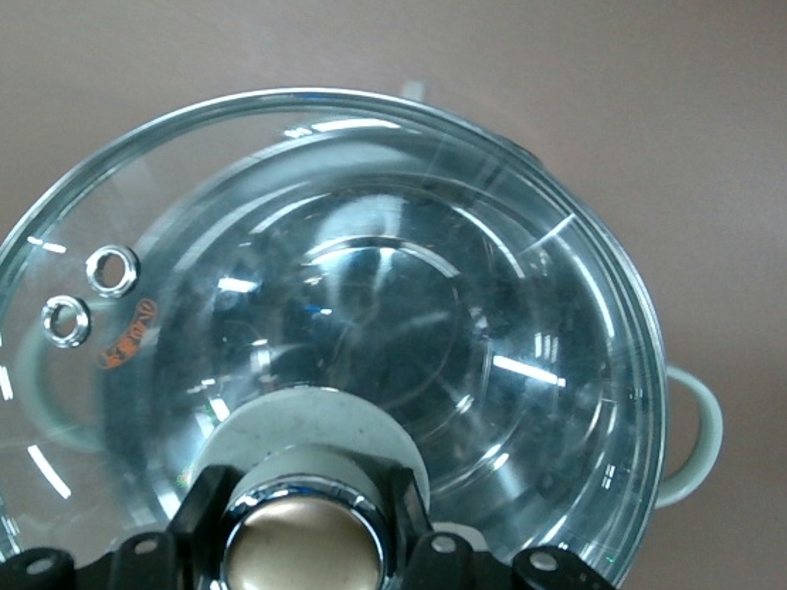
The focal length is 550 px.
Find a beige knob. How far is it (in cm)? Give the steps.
Location: (301, 562)
Edge pixels: (226, 559), (379, 559)
Apparent span = 379 - 226 = 153 px
Physical span ≈ 3.7 cm
Distance from the camera = focal length · physical span / apparent span = 550 · 3.7 / 153 = 13.3 cm
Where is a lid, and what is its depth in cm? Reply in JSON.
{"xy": [363, 246], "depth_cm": 25.5}
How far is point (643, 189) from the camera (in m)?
0.339
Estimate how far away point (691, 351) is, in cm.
36.2
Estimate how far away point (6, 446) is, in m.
0.195
